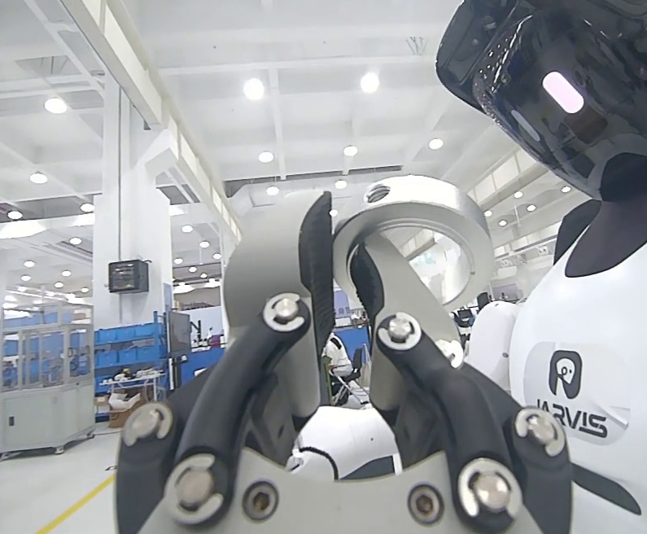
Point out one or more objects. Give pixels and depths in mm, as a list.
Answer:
- pillar (133, 185): 6335 mm
- high white ceiling (321, 40): 5645 mm

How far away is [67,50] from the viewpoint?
4998 millimetres

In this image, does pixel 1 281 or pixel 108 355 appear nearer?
pixel 108 355

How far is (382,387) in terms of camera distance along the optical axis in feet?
0.303

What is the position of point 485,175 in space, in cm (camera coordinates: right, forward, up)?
(380.3, 880.6, 213.6)

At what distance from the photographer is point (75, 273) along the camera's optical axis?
8048 mm

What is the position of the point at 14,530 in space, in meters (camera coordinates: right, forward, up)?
(-2.356, 3.029, -2.007)

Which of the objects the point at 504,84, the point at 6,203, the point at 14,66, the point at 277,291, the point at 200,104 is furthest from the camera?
the point at 6,203

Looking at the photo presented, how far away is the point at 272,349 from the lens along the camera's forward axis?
0.085m

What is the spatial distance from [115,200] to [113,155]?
27.03 inches

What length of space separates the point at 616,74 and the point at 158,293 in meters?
6.996

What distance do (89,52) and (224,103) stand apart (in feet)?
7.124

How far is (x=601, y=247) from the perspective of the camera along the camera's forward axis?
303mm

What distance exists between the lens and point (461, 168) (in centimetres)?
866.5

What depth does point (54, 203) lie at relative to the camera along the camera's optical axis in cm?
766.8

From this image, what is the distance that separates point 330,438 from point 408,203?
60.6 cm

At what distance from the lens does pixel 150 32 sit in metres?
5.293

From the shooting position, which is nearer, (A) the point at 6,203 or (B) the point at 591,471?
(B) the point at 591,471
